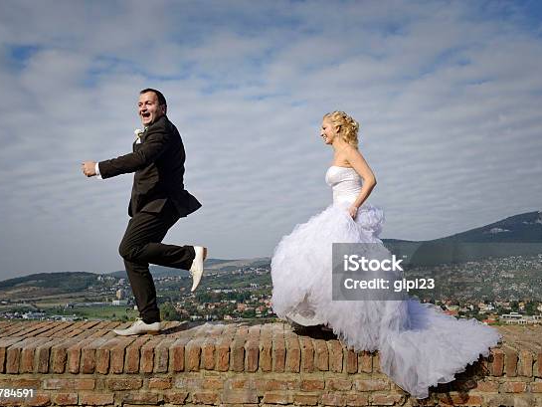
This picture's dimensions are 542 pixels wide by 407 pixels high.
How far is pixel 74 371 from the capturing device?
3646mm

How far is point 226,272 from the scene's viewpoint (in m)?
8.58

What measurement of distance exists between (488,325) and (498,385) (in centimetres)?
72

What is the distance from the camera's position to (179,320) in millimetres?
4974

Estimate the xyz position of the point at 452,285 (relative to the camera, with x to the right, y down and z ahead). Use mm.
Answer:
(2576, 1155, 6688)

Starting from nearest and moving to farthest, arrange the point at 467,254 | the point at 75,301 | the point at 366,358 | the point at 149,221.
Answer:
the point at 366,358 < the point at 149,221 < the point at 467,254 < the point at 75,301

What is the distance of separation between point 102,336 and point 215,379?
1.24 meters

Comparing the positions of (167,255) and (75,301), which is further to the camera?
(75,301)

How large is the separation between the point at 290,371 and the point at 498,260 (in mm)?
5345

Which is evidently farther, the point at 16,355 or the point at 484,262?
the point at 484,262

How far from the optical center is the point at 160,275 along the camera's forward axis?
20.5 ft

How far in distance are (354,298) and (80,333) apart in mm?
2621

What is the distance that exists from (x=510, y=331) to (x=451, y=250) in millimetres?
2583

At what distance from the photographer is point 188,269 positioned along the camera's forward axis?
443cm

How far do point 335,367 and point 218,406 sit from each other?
935 millimetres

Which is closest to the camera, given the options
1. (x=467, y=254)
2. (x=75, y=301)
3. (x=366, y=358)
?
(x=366, y=358)

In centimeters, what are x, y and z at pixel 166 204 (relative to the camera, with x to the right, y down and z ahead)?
(-96, 1, 440)

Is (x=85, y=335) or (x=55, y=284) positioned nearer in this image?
(x=85, y=335)

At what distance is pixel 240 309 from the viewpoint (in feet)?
18.9

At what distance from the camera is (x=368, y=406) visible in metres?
3.55

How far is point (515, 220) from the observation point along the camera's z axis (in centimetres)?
1102

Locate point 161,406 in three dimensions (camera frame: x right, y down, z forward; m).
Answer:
(-0.83, 1.55, 3.64)

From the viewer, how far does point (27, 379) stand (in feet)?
12.1
